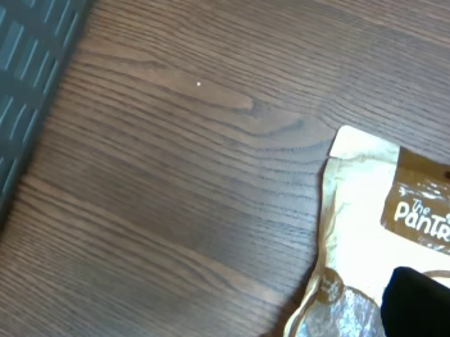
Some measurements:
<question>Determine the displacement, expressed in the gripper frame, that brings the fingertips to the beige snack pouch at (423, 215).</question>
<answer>right 16.6 centimetres / down 9.2 centimetres / forward 15.4 centimetres</answer>
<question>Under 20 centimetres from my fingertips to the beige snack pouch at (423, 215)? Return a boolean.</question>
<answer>false</answer>
